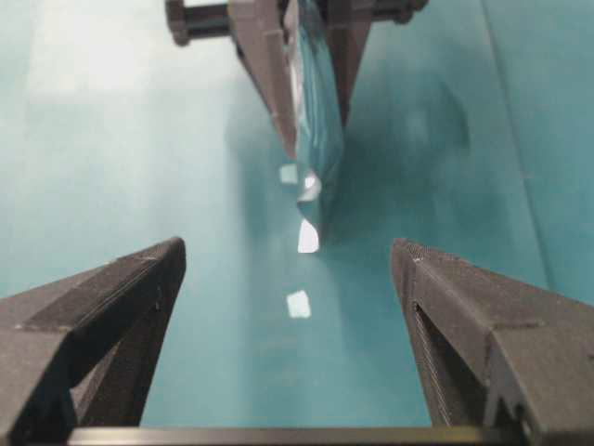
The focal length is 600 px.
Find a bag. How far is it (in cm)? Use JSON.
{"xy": [316, 111], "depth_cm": 14.3}
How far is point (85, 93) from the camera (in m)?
0.263
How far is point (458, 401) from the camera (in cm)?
12.1
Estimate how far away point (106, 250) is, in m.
0.237
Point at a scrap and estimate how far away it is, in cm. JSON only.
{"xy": [297, 303], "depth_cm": 22.9}
